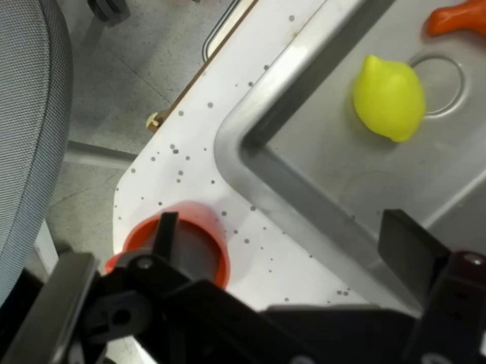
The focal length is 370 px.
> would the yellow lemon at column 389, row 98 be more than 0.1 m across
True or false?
false
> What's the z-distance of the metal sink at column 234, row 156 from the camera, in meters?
The metal sink at column 234, row 156 sits about 0.214 m away.
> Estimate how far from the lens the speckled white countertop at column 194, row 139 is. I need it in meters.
It's 0.218 m away.
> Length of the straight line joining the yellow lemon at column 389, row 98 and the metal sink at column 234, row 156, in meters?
approx 0.101 m
